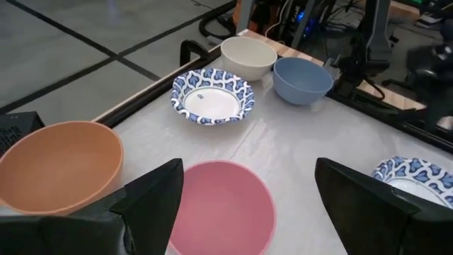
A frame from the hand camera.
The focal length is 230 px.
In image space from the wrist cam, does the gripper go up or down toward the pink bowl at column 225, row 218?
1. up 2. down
2. down
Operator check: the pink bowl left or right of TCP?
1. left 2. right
1. left
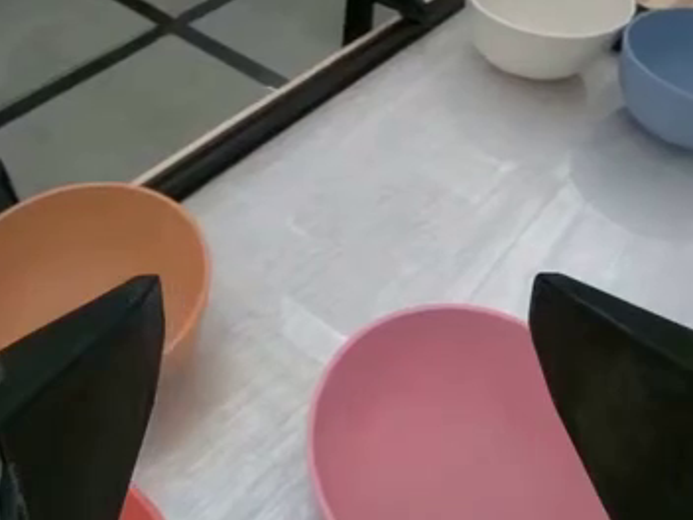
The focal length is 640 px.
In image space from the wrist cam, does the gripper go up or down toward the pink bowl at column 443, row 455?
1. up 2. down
2. down
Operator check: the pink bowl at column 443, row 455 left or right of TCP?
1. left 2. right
2. right
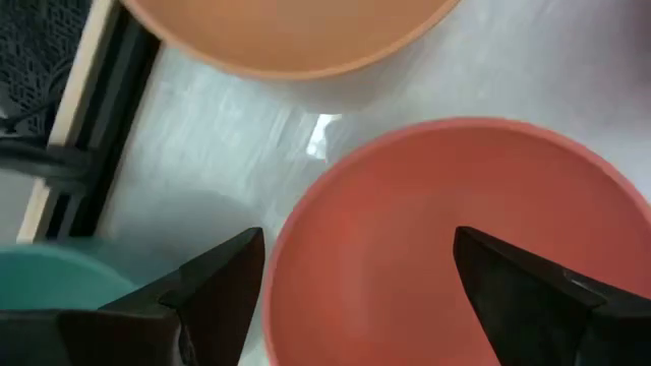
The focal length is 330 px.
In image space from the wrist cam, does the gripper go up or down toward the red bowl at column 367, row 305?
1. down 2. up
1. down
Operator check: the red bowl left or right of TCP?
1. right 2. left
1. right
